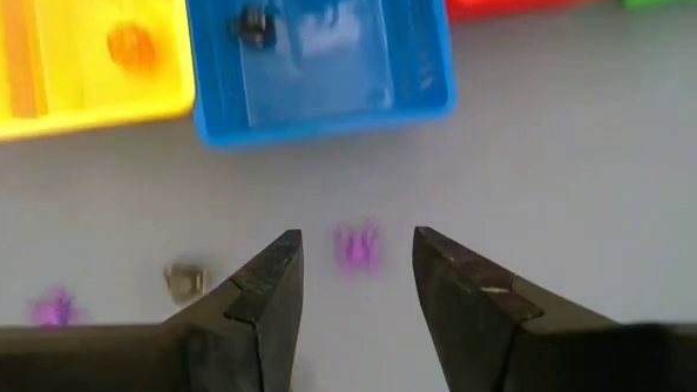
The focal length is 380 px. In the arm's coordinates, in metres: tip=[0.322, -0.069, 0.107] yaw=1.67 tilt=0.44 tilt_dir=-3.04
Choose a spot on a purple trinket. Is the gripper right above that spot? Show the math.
Purple trinket: pixel (356, 247)
Where the gripper would land: (337, 236)
Gap right in the picture ≈ 0.010 m
Gap up in the picture ≈ -0.006 m
Picture right, in the arm's axes = (cos(yaw), sin(yaw)) = (cos(1.67), sin(1.67)) = (-0.099, 0.995)
Picture up, in the arm's axes = (-sin(yaw), cos(yaw)) = (-0.995, -0.099)
Move = gap right · picture right + gap up · picture up = 0.010 · (-0.099, 0.995) + (-0.006) · (-0.995, -0.099) = (0.005, 0.011) m
New position = tip + move = (0.322, -0.069) + (0.005, 0.011) = (0.327, -0.058) m
Distance to move = √(0.005² + 0.011²) = 0.012 m
Lined up (within 0.02 m)? 0.012 < 0.02, so yes
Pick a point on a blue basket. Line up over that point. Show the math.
Blue basket: pixel (415, 99)
Where the gripper would land: (337, 236)
Gap right in the picture ≈ 0.037 m
Gap up in the picture ≈ 0.070 m
Picture right, in the arm's axes = (cos(yaw), sin(yaw)) = (cos(1.67), sin(1.67)) = (-0.099, 0.995)
Picture up, in the arm's axes = (-sin(yaw), cos(yaw)) = (-0.995, -0.099)
Move = gap right · picture right + gap up · picture up = 0.037 · (-0.099, 0.995) + 0.070 · (-0.995, -0.099) = (-0.073, 0.030) m
New position = tip + move = (0.322, -0.069) + (-0.073, 0.030) = (0.249, -0.039) m
Distance to move = √((-0.073)² + 0.030²) = 0.079 m
Lined up already (within 0.02 m)? 0.079 ≥ 0.02, so no
